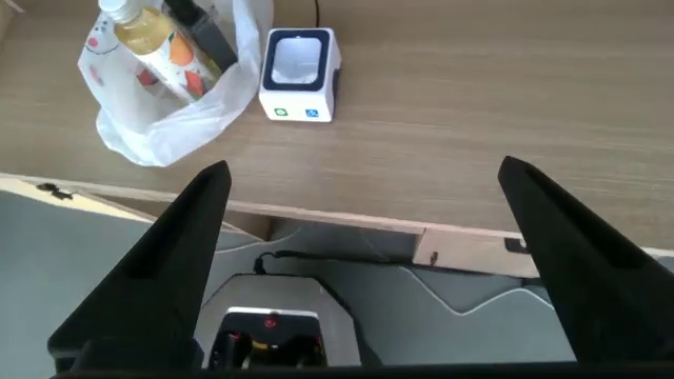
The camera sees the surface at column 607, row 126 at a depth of 0.410 metres.
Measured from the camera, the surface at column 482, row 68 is 0.460 metres away.
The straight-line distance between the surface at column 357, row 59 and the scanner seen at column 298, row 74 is 0.106 metres.
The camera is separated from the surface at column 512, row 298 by 1.036 metres.
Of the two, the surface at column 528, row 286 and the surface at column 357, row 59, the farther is the surface at column 528, row 286.
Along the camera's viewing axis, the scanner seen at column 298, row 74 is 0.439 metres out.
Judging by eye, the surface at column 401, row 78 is 0.474 metres from the camera.
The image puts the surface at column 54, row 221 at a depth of 1.330 metres.
